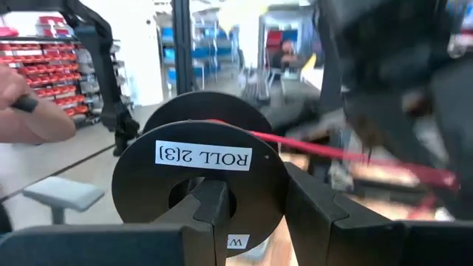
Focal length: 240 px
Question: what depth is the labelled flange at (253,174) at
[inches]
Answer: 3 inches

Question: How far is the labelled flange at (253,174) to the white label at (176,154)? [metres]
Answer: 0.03 metres

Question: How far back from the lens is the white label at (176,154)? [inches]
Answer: 3 inches

